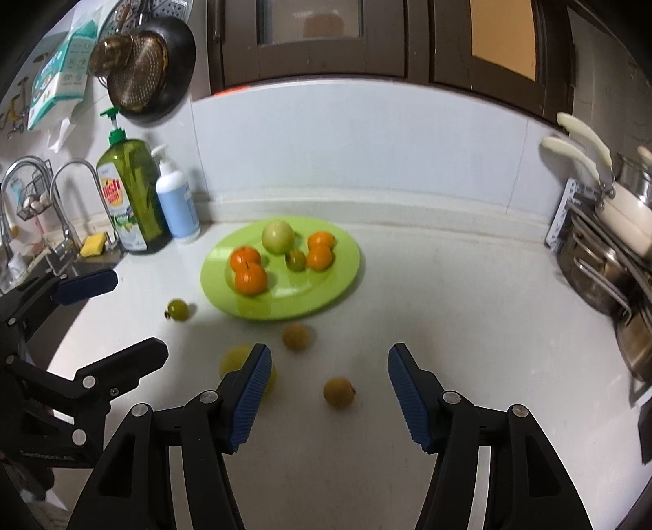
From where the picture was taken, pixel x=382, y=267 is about 13.8in away.
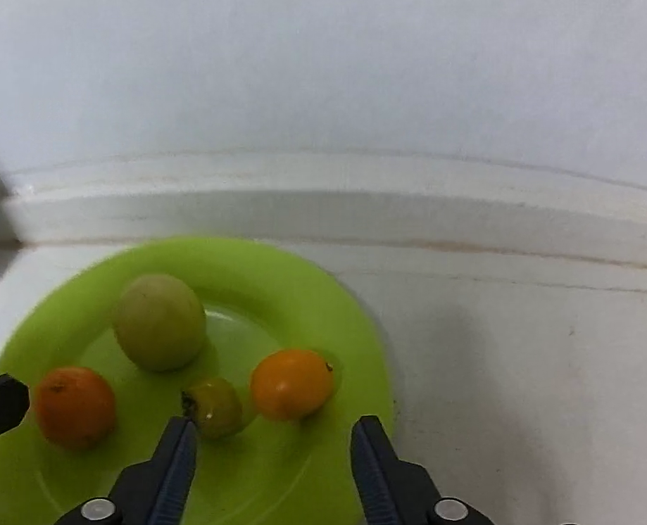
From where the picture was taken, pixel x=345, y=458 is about 6.9in away.
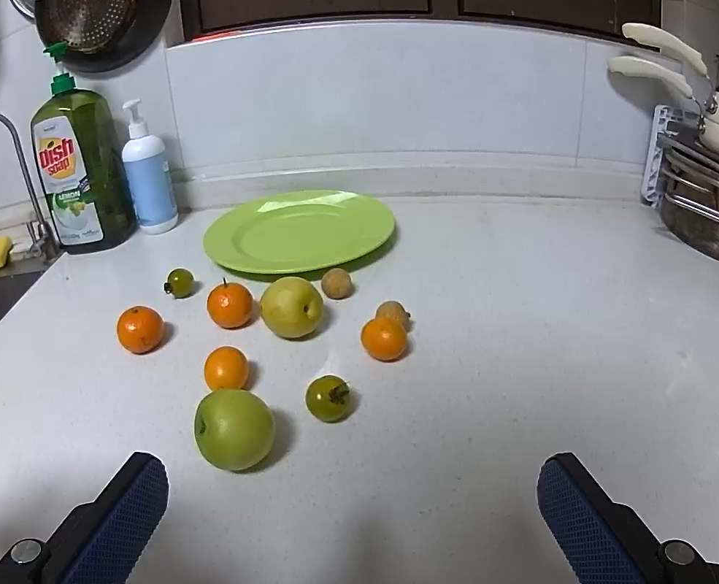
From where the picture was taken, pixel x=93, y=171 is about 19.6in away.
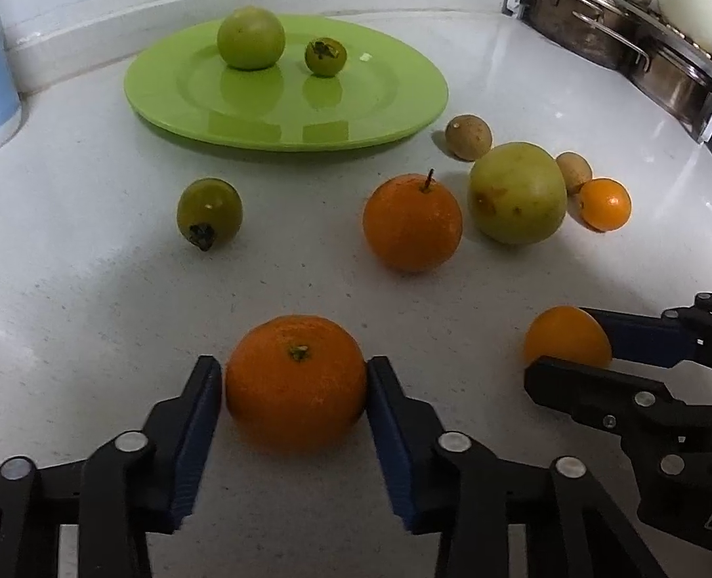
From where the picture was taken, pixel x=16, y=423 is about 4.0in away.
